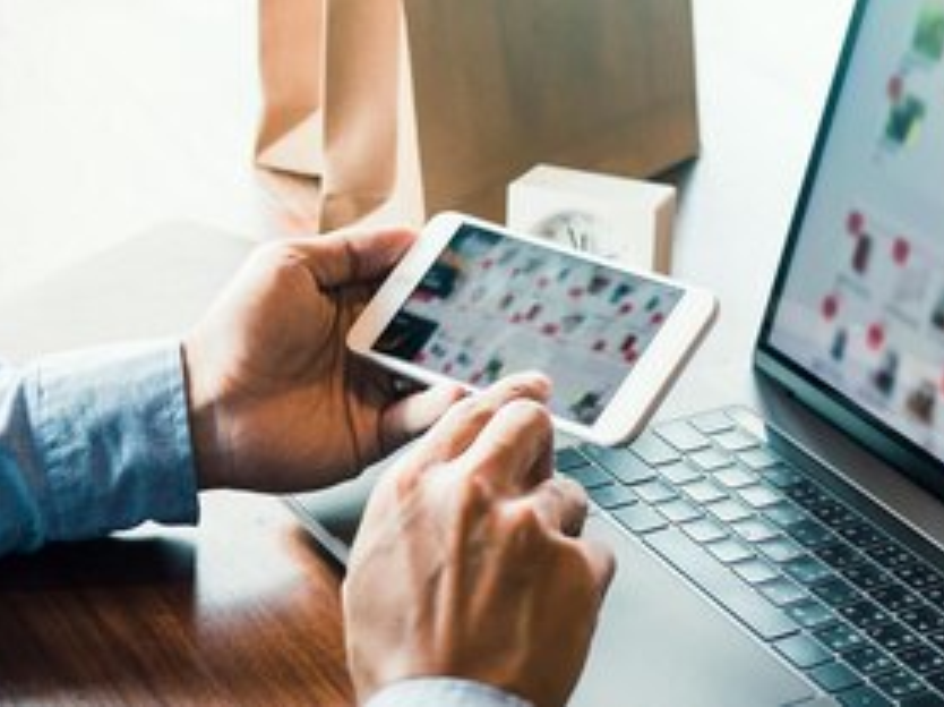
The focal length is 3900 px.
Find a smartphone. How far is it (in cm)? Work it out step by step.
Position in the image: (534, 324)
Opposite edges: (378, 290), (691, 355)
Size in pixels = sqrt((691 - 378)**2 + (355 - 290)**2) = 320 px
Actual size ~ 13.7 cm
Distance = focal length * actual size / size in pixels = 3900 * 13.7 / 320 = 167.0 cm
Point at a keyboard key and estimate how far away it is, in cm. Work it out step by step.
Position in the image: (721, 586)
Opposite edges: (650, 535), (789, 633)
Size in pixels = sqrt((789 - 650)**2 + (633 - 535)**2) = 170 px
Actual size ~ 7.0 cm
Distance = focal length * actual size / size in pixels = 3900 * 7.0 / 170 = 160.6 cm
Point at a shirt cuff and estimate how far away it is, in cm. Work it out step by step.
Position in the image: (113, 440)
Opposite edges: (103, 348), (123, 528)
Size in pixels = sqrt((123 - 103)**2 + (528 - 348)**2) = 181 px
Actual size ~ 7.7 cm
Distance = focal length * actual size / size in pixels = 3900 * 7.7 / 181 = 165.9 cm
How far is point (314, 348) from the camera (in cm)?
168.5
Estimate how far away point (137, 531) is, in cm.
166.3
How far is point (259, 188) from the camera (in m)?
1.99
